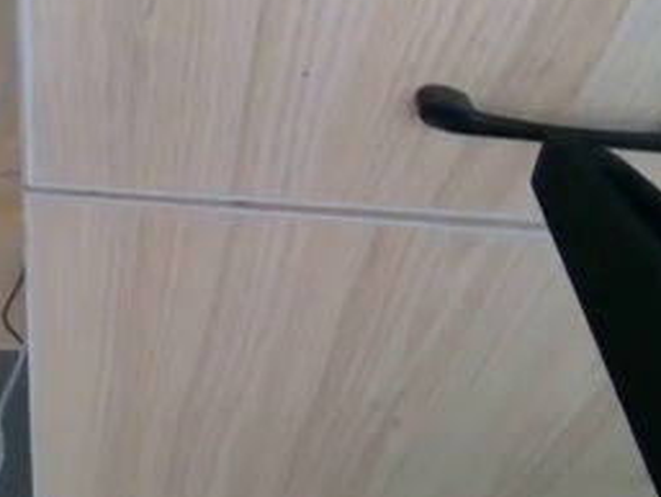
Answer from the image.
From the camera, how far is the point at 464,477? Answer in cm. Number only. 58.5
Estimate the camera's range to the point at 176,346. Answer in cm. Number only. 44.7
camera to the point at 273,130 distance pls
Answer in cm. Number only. 34.6
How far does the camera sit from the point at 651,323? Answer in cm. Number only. 11.0
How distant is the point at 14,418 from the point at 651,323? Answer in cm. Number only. 116.1
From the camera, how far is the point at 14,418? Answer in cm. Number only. 114.3
